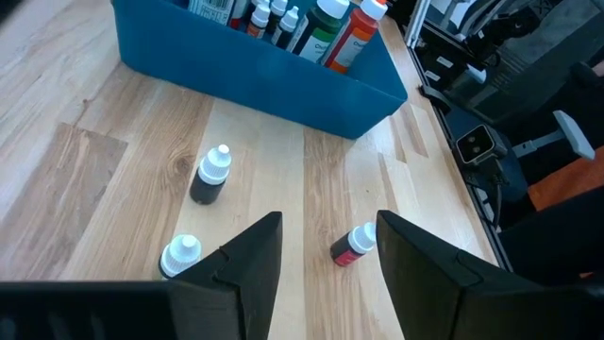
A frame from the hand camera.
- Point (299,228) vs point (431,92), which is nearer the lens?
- point (299,228)
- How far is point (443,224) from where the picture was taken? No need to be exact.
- 0.32 metres
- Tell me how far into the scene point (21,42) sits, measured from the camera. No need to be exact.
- 0.21 metres
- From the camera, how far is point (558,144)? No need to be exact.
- 1.38 metres
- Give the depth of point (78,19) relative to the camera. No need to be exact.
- 0.25 metres
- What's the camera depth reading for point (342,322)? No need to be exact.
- 0.20 metres
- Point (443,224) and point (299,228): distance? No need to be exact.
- 0.18 metres
